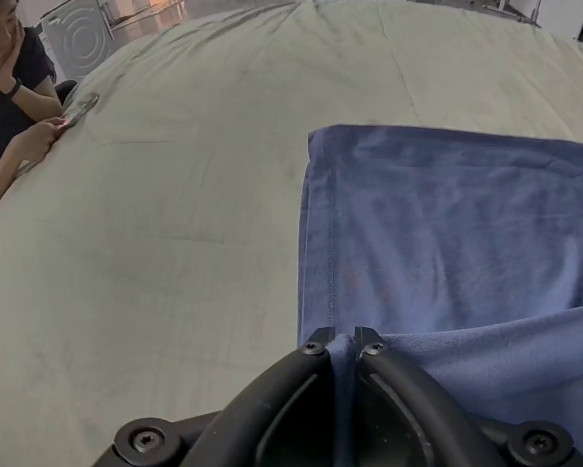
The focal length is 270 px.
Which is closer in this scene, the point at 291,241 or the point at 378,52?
the point at 291,241

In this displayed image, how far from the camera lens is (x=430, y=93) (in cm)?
25.2

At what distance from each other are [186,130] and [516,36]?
70.4cm

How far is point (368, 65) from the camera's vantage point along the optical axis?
301 mm

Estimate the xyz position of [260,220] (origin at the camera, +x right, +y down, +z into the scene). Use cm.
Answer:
(-2.2, -0.9, 19.8)

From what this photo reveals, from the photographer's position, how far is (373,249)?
6.46 inches

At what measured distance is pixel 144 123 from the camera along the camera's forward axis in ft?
1.023

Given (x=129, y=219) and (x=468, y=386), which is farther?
(x=129, y=219)

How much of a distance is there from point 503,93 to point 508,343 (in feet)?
1.036

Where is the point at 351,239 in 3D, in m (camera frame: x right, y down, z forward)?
(0.038, 0.004, 0.171)

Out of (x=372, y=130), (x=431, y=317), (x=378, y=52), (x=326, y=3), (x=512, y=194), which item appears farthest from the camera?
(x=326, y=3)

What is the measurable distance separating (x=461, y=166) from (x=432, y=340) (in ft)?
0.477

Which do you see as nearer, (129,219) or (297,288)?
(297,288)

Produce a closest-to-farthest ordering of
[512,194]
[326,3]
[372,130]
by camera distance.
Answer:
1. [512,194]
2. [372,130]
3. [326,3]

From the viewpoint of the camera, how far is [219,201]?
215 mm

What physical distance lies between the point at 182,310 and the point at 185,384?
49 millimetres

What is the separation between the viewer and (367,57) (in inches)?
12.41

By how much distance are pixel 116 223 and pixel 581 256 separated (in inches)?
15.50

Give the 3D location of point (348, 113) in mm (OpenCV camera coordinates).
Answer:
(54, -118, 248)

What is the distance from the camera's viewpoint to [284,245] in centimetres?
18.4

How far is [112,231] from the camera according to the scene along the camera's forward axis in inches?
8.72

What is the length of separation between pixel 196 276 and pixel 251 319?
52mm

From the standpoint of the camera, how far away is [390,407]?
0.066m
